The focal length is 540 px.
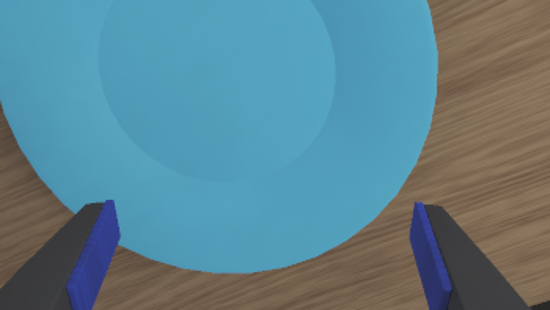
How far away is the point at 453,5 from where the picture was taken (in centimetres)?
21.1

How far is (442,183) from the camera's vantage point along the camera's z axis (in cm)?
24.4

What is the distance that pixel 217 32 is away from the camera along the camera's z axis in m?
0.22

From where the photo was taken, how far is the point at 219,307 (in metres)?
0.29

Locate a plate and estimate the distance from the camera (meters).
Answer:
(214, 51), 0.228 meters

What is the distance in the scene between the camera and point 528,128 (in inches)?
8.98

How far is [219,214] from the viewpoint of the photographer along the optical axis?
0.833 feet

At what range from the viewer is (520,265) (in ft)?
0.84

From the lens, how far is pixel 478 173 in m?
0.24
